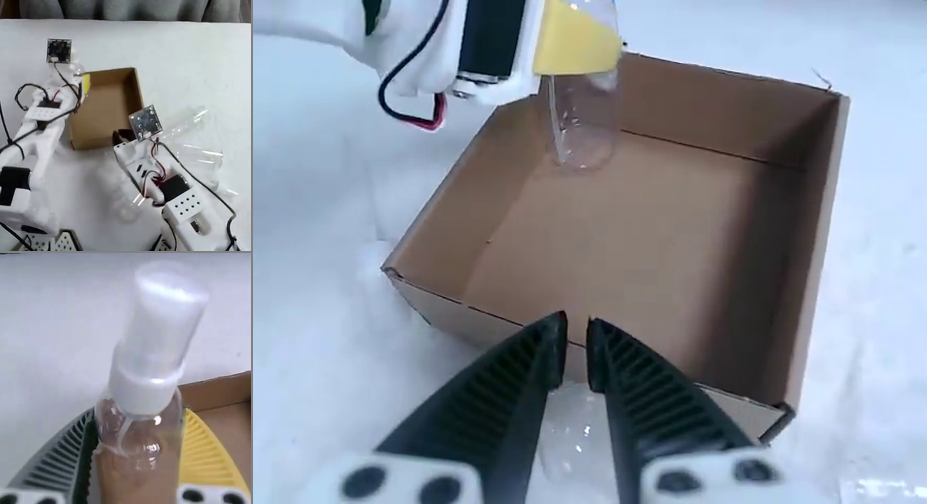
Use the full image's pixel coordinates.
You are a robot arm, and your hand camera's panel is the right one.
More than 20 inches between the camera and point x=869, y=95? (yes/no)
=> no
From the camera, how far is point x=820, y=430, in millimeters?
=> 199 millimeters
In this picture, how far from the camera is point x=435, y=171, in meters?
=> 0.289 meters
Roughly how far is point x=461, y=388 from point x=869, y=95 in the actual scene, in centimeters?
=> 31.1 centimeters
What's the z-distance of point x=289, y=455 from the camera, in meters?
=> 0.208 meters
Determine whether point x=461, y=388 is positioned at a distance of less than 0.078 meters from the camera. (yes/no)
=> no
